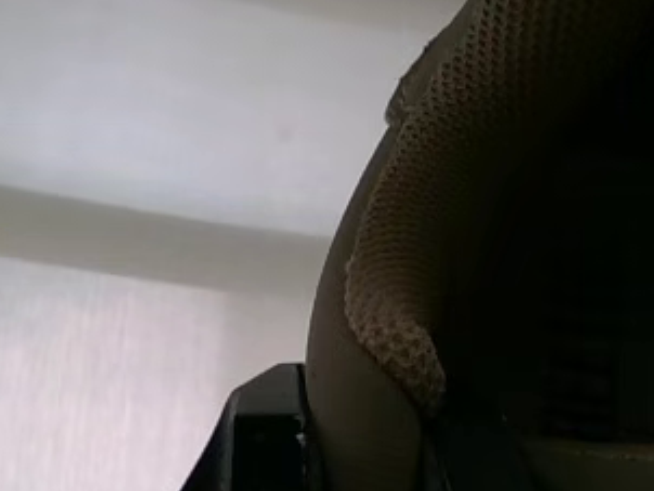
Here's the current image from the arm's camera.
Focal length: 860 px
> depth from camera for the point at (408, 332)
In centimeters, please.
7.3 cm
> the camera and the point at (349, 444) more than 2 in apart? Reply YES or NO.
YES
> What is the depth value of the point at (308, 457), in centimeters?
7.3 cm
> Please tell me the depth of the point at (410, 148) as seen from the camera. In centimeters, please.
7.7 cm
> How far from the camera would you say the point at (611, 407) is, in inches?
4.2 in
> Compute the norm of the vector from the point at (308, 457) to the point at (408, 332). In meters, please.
0.014 m
